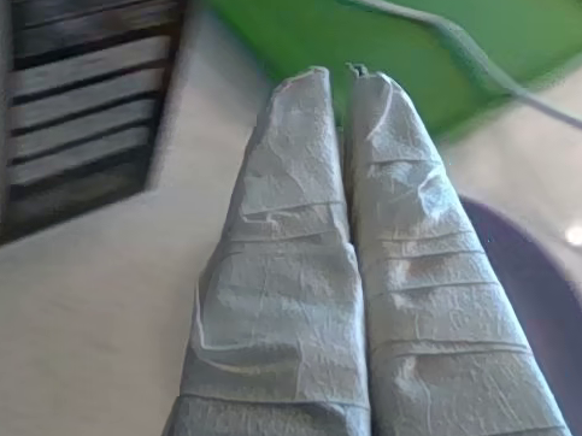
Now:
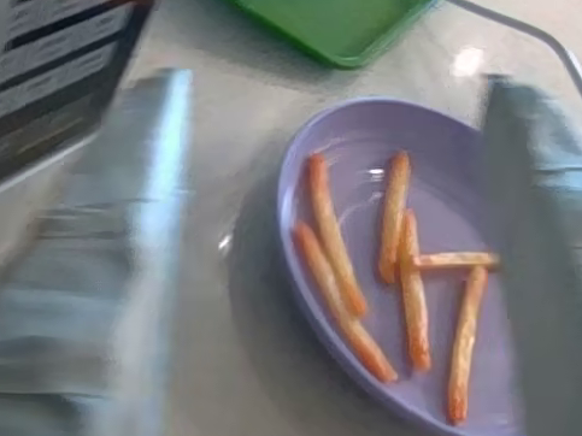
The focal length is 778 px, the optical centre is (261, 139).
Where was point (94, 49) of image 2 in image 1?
[118, 132]
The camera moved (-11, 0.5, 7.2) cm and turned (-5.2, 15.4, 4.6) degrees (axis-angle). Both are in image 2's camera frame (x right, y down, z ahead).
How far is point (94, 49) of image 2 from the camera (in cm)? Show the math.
Same point in image 1: (118, 132)
Lens distortion: small
Corrected for the turn = (118, 132) rotated by (5.2, -15.4, -4.6) degrees = (-120, 78)
Shift in x = -120 - 94 = -214 px
Pixels from centre = -120 - 261 = -381 px
Depth = (focal length * move right - pixels from centre * move ahead) / shift = (778 * (-11) - (-381) * 7.2) / (-214) = (-8558 - (-2743.2)) / (-214) = -5814.8 / (-214) = 27.2 cm
